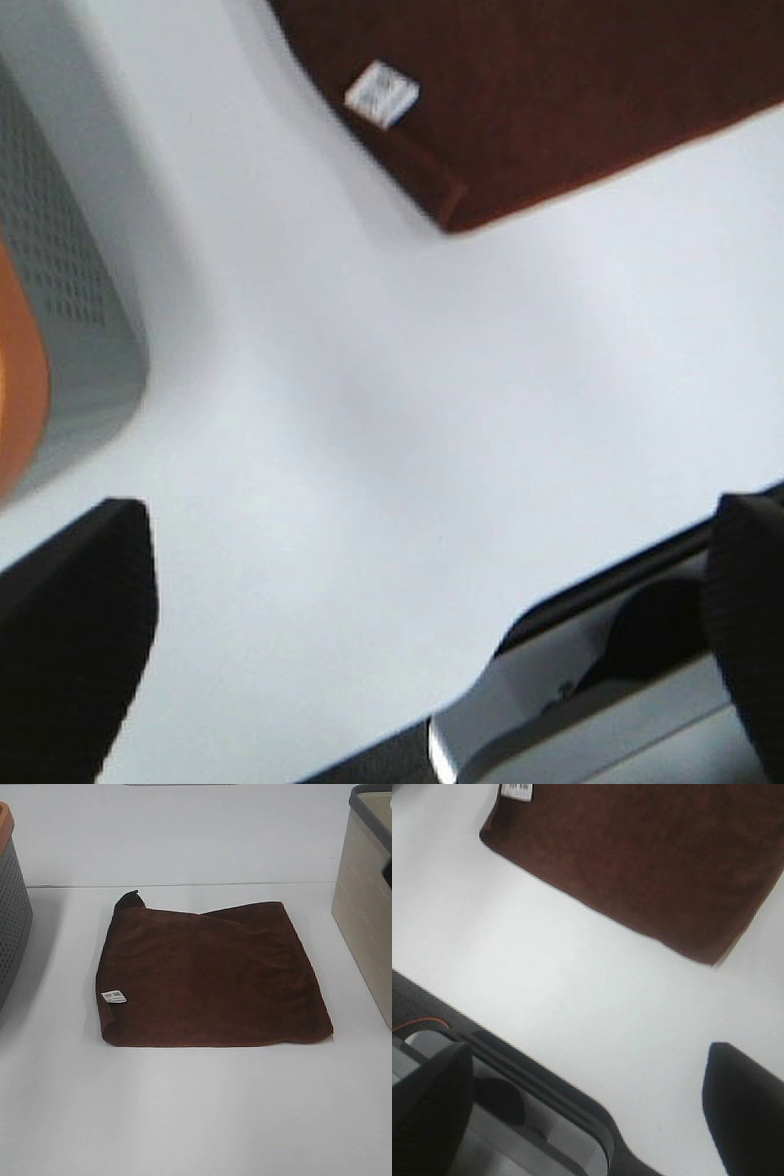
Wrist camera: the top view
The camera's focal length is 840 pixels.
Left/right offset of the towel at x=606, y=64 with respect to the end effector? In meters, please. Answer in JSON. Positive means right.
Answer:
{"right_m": 0.094}
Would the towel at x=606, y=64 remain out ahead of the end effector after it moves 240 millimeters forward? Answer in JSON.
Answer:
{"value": true}
